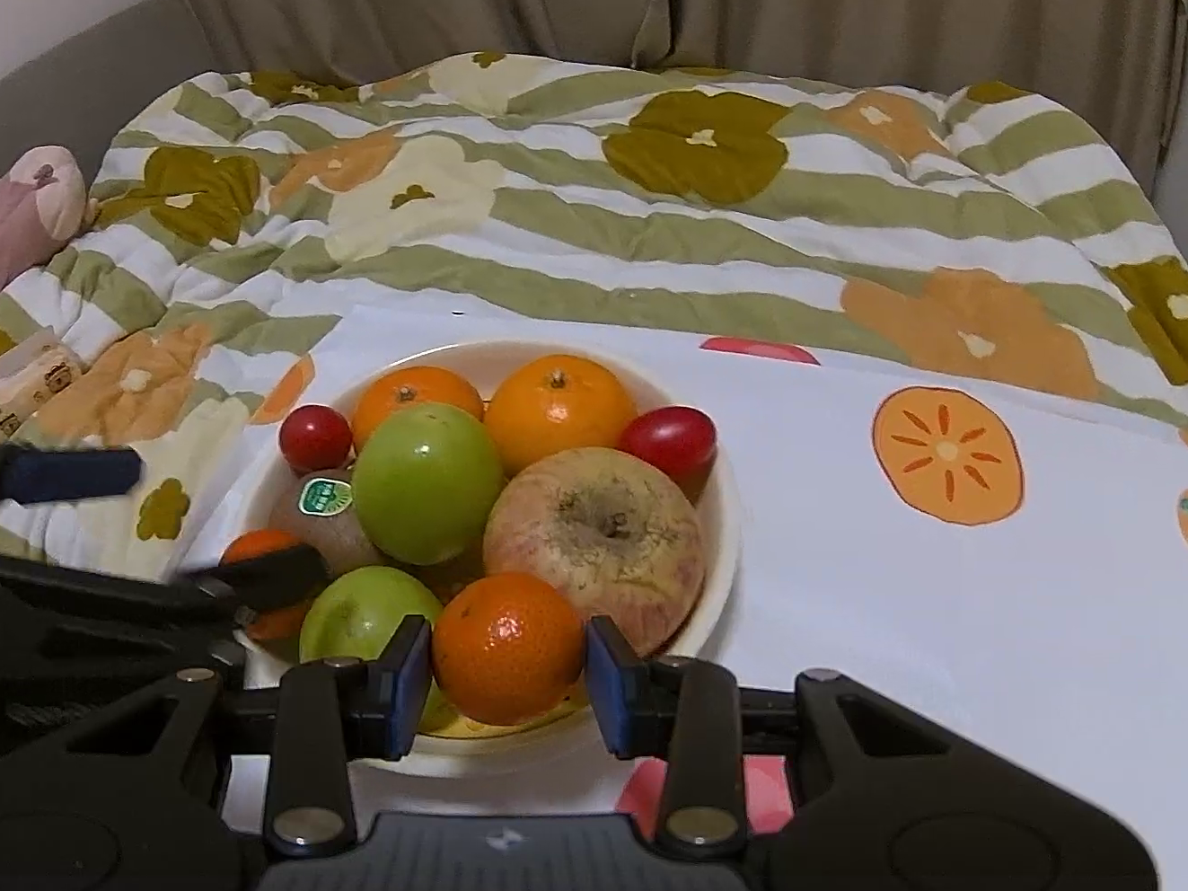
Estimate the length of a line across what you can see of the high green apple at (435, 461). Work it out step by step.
True span: about 5.6 cm
Edge pixels: (389, 555), (462, 409)
Span in pixels = sqrt((462 - 389)^2 + (555 - 409)^2) = 163 px
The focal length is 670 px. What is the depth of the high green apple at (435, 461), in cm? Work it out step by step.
Depth = focal length * true span / span in pixels = 670 * 5.6 / 163 = 23.0 cm
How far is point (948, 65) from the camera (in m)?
0.85
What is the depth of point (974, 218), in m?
0.59
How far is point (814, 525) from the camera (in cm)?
25.4
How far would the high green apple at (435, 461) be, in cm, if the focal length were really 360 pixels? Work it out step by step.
Depth = focal length * true span / span in pixels = 360 * 5.6 / 163 = 12.4 cm
